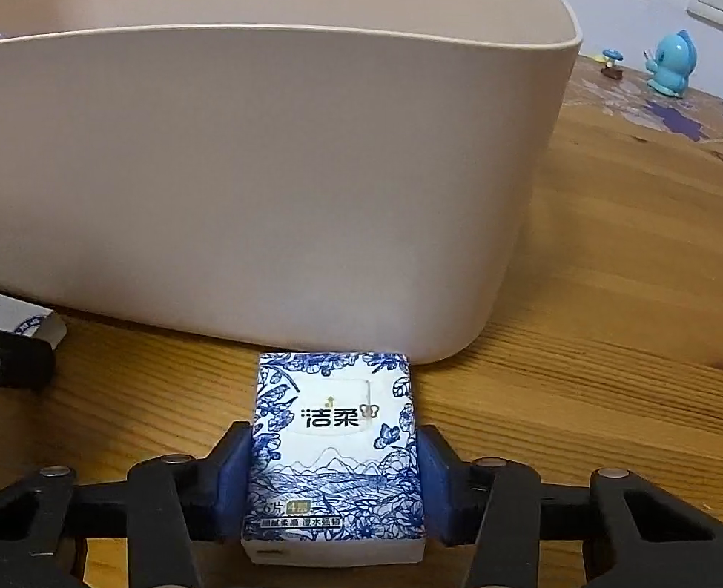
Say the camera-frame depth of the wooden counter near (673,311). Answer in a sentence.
The z-distance from the camera to the wooden counter near (673,311) is 231 millimetres.

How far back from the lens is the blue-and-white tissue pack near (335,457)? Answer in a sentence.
The z-distance from the camera to the blue-and-white tissue pack near (335,457) is 129 millimetres.

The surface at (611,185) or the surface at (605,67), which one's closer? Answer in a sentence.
Looking at the surface at (605,67) and the surface at (611,185), what sits nearer the lens is the surface at (611,185).

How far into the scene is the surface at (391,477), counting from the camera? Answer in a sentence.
The surface at (391,477) appears at a camera distance of 125 millimetres.

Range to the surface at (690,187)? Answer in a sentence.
The estimated depth of the surface at (690,187) from the camera is 332 millimetres.

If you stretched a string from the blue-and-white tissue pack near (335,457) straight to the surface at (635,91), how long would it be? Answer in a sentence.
The actual distance between the blue-and-white tissue pack near (335,457) and the surface at (635,91) is close to 509 millimetres.

